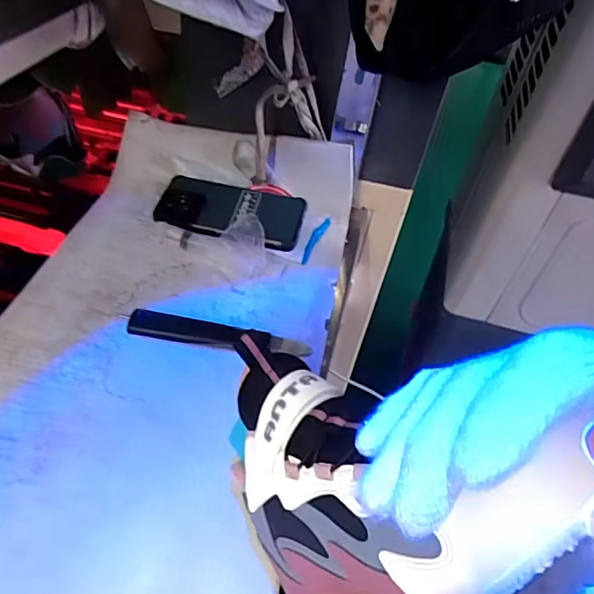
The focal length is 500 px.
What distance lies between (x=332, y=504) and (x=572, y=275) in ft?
2.269

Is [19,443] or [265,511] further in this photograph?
[19,443]

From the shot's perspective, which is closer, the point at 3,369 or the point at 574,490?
the point at 574,490

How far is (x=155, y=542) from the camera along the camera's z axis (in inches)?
13.63

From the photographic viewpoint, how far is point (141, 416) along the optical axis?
16.03 inches

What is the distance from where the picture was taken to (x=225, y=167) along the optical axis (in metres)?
0.607

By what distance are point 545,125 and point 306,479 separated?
25.49 inches

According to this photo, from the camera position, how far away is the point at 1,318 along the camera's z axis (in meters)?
0.446

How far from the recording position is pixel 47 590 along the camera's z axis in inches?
12.50

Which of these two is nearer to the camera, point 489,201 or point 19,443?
point 19,443

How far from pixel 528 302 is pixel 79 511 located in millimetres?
721

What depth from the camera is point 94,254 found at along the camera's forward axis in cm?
51.9

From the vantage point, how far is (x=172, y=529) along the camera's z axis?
353 mm

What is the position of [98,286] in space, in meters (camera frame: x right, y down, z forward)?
(-0.201, -0.011, 0.492)

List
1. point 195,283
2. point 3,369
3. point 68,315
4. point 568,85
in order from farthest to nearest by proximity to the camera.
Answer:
point 568,85, point 195,283, point 68,315, point 3,369

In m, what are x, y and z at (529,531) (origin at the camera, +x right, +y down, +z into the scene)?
(0.069, 0.069, 0.157)

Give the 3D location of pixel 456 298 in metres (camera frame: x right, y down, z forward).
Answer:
(0.264, 0.002, 0.856)

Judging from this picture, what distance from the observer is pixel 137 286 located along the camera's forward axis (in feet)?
1.644

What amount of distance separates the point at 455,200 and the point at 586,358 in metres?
0.646

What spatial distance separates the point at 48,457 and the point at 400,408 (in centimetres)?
28.6

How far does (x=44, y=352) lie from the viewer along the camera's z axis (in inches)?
16.97

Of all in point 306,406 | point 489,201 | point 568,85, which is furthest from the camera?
point 489,201

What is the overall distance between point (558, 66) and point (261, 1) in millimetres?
453
